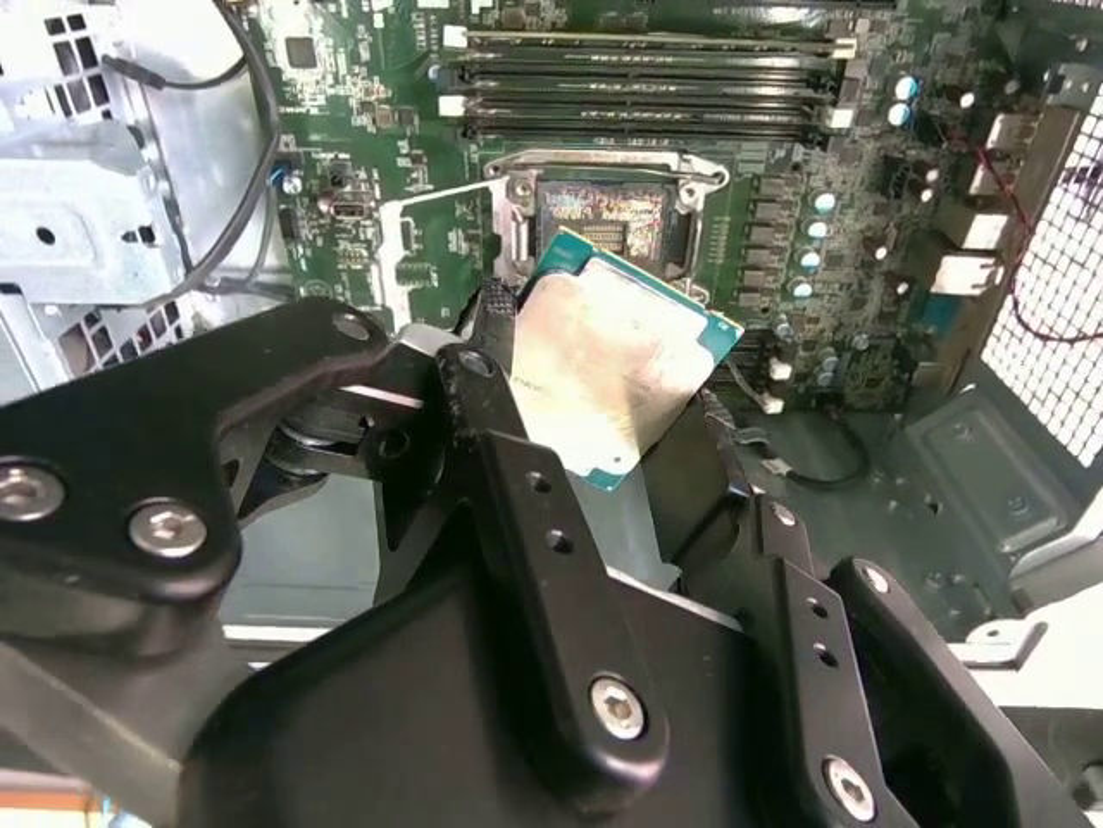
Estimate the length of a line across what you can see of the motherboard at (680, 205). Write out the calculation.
Actual size ≈ 29.8 cm
Edge pixels: (280, 205), (998, 205)
Size in the image = 998 − 280 = 718 px
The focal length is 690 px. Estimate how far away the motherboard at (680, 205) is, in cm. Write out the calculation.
Distance = focal length × actual size / size in the image = 690 × 29.8 / 718 = 28.6 cm
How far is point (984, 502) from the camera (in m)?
0.255
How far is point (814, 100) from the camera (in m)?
0.264
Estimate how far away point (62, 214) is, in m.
0.217
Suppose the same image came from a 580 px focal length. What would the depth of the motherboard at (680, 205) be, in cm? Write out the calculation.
Distance = focal length × actual size / size in the image = 580 × 29.8 / 718 = 24.1 cm
